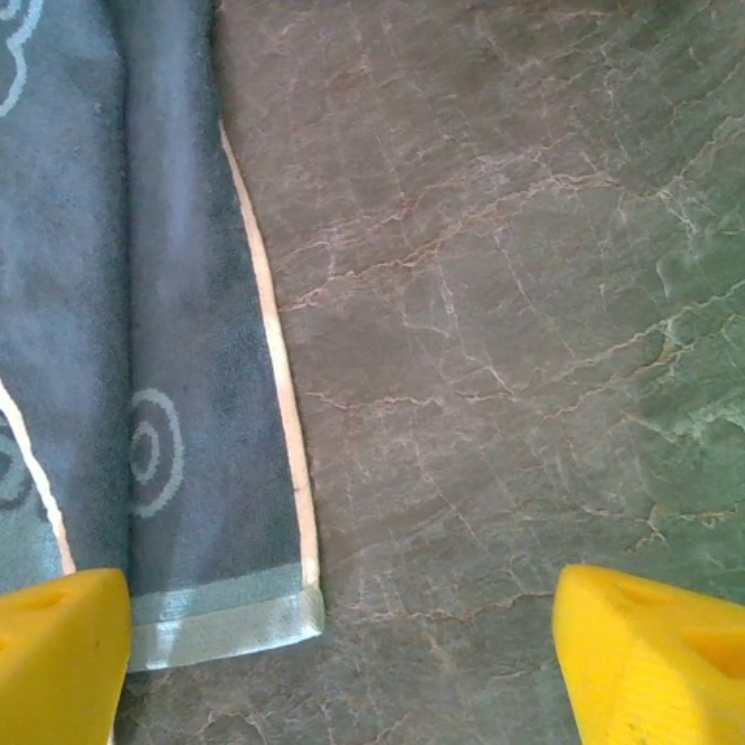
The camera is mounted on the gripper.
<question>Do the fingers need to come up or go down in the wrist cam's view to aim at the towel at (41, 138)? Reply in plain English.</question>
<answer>Move up in the image.</answer>
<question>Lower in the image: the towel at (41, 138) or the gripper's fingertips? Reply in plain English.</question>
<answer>The gripper's fingertips are lower in the image.</answer>
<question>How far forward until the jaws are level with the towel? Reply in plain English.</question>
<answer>22.6 cm in the pointing direction.</answer>
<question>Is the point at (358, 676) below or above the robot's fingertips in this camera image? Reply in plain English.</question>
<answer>The point at (358, 676) appears below the robot's fingertips in the camera image.</answer>
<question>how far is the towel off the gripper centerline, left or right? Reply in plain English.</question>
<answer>Best guess: 13.7 cm to the left.</answer>
